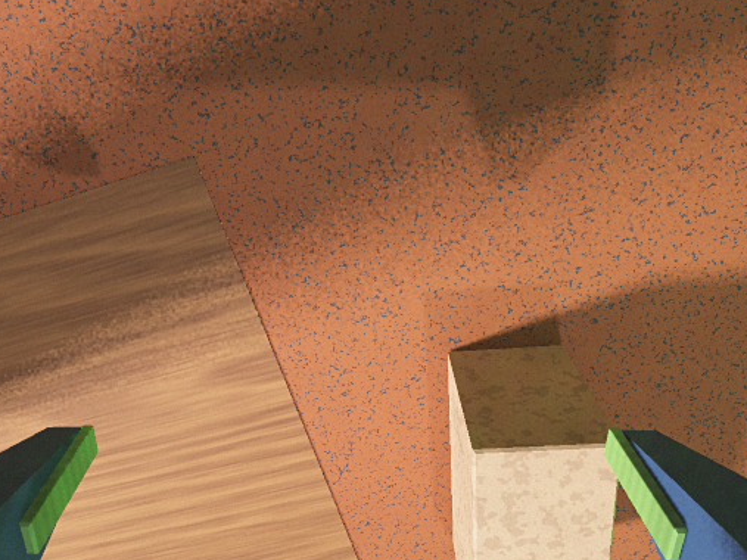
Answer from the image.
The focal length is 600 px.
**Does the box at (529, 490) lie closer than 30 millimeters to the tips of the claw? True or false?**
False.

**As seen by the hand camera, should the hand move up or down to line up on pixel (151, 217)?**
Up.

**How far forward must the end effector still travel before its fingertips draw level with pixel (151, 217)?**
80 millimeters.

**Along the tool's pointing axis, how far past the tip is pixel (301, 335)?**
80 millimeters.

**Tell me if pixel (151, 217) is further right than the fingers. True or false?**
False.

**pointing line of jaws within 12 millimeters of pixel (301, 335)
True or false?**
False.

